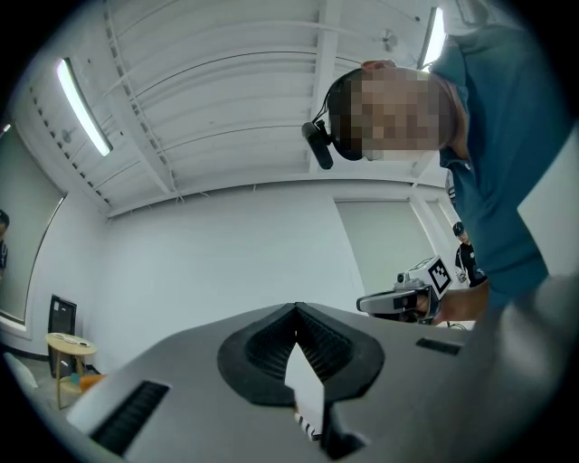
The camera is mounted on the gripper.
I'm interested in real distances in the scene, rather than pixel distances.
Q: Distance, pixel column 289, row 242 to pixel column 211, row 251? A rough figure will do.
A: Approx. 0.8 m
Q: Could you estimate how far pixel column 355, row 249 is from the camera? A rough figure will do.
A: Approx. 1.3 m
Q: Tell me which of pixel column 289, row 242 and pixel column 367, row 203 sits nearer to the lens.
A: Pixel column 289, row 242
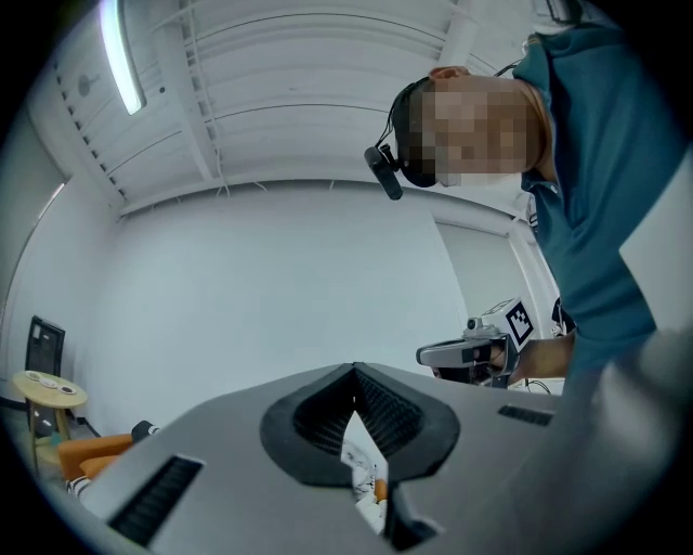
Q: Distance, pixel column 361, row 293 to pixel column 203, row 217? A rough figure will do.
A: Approx. 1.6 m
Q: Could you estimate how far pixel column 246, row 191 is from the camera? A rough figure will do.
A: Approx. 1.3 m
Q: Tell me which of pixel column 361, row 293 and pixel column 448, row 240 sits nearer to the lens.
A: Pixel column 361, row 293
